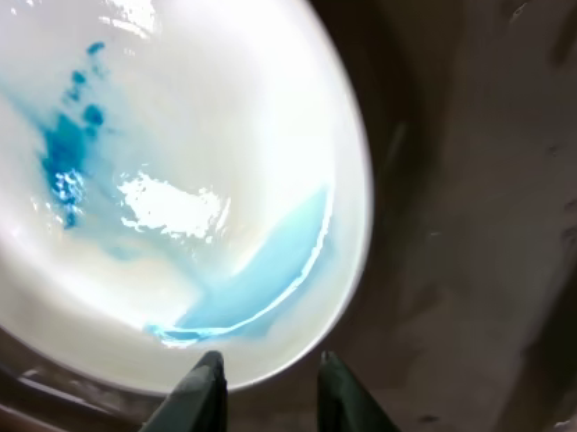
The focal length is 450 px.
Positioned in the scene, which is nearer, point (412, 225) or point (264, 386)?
point (412, 225)

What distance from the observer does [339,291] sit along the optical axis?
14.8 cm

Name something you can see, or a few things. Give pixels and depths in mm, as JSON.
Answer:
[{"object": "smeared plate", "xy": [110, 167], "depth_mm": 158}]

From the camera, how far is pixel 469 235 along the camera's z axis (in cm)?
14.1

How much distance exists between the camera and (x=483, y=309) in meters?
0.152

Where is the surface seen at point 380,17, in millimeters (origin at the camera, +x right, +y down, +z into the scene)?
(24, -52, 118)

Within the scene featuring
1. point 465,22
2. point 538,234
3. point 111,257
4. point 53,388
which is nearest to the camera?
point 465,22

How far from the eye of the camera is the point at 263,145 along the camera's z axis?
0.137 metres

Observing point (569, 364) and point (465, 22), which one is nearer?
point (465, 22)

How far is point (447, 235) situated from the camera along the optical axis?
0.143 metres

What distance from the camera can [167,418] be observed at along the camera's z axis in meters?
0.064

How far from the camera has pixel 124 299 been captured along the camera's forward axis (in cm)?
18.4

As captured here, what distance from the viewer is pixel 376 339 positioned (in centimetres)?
17.2

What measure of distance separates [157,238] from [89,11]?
0.079 m

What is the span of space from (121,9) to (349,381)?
11.9 centimetres

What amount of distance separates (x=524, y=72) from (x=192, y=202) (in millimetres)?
106

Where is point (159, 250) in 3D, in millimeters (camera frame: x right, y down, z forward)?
(-49, 13, 170)

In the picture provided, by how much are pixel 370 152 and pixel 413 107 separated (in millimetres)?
18
